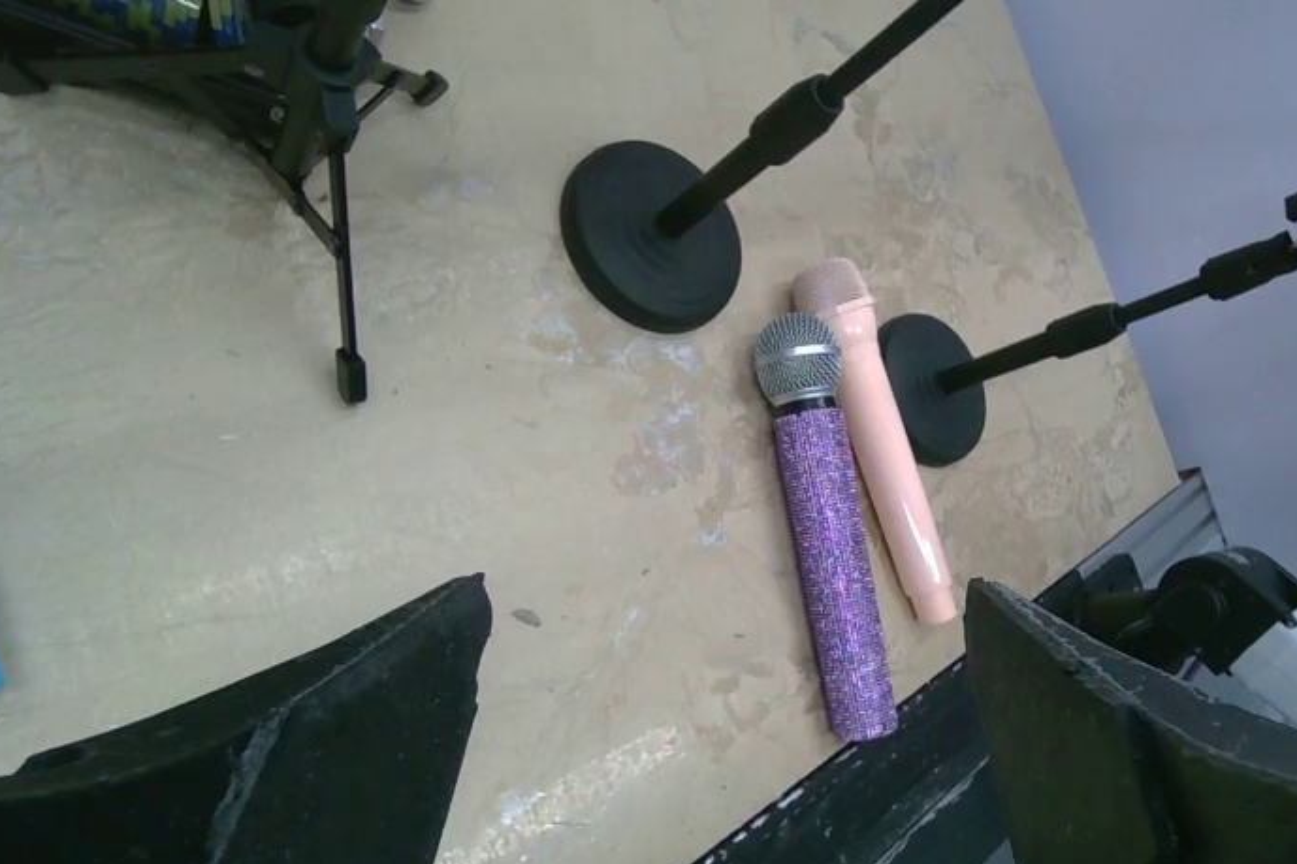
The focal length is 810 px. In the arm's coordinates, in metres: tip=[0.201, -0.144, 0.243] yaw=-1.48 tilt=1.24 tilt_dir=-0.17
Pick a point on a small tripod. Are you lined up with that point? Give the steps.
Small tripod: at (283, 66)
Spot straight below the gripper: (388, 659)
Gap right in the picture: about -0.081 m
Gap up in the picture: about 0.184 m
Picture right, in the arm's axes = (cos(yaw), sin(yaw)) = (cos(-1.48), sin(-1.48)) = (0.091, -0.996)
Picture up, in the arm's axes = (-sin(yaw), cos(yaw)) = (0.996, 0.091)
Move = gap right * picture right + gap up * picture up = -0.081 * (0.091, -0.996) + 0.184 * (0.996, 0.091) = (0.176, 0.097) m
Target = tip + move = (0.201, -0.144) + (0.176, 0.097) = (0.377, -0.047) m
Length of the move = sqrt(0.176^2 + 0.097^2) = 0.201 m
Lined up (within 0.02 m)? 0.201 >= 0.02, so no
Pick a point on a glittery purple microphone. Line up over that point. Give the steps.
Glittery purple microphone: at (799, 349)
Spot straight below the gripper: (388, 659)
Gap right in the picture: about 0.181 m
Gap up in the picture: about 0.174 m
Picture right, in the arm's axes = (cos(yaw), sin(yaw)) = (cos(-1.48), sin(-1.48)) = (0.091, -0.996)
Picture up, in the arm's axes = (-sin(yaw), cos(yaw)) = (0.996, 0.091)
Move = gap right * picture right + gap up * picture up = 0.181 * (0.091, -0.996) + 0.174 * (0.996, 0.091) = (0.190, -0.164) m
Target = tip + move = (0.201, -0.144) + (0.190, -0.164) = (0.391, -0.308) m
Length of the move = sqrt(0.190^2 + (-0.164)^2) = 0.251 m
Lined up already (within 0.02 m)? 0.251 >= 0.02, so no
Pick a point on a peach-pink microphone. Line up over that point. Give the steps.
Peach-pink microphone: at (831, 290)
Spot straight below the gripper: (388, 659)
Gap right in the picture: about 0.214 m
Gap up in the picture: about 0.226 m
Picture right, in the arm's axes = (cos(yaw), sin(yaw)) = (cos(-1.48), sin(-1.48)) = (0.091, -0.996)
Picture up, in the arm's axes = (-sin(yaw), cos(yaw)) = (0.996, 0.091)
Move = gap right * picture right + gap up * picture up = 0.214 * (0.091, -0.996) + 0.226 * (0.996, 0.091) = (0.245, -0.193) m
Target = tip + move = (0.201, -0.144) + (0.245, -0.193) = (0.446, -0.337) m
Length of the move = sqrt(0.245^2 + (-0.193)^2) = 0.312 m
Lined up already (within 0.02 m)? 0.312 >= 0.02, so no
